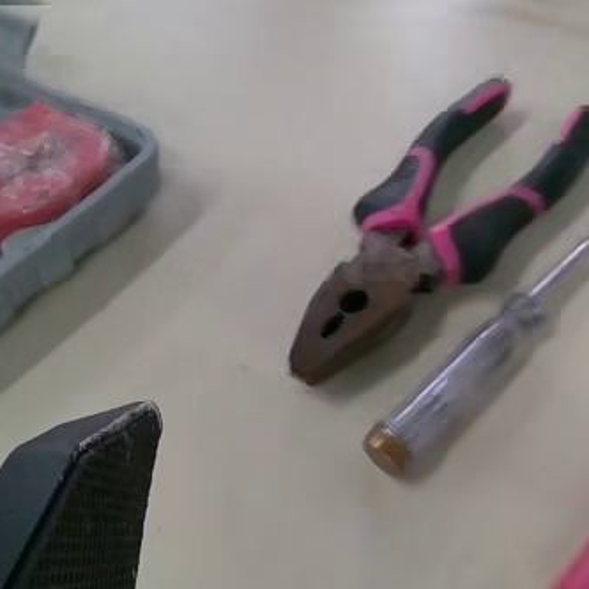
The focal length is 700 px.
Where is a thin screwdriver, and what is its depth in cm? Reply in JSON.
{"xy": [458, 391], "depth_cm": 18.6}
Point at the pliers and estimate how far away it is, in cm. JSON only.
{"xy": [402, 260], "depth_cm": 20.7}
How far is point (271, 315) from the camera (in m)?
0.209
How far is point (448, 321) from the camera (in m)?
0.205
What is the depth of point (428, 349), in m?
0.199
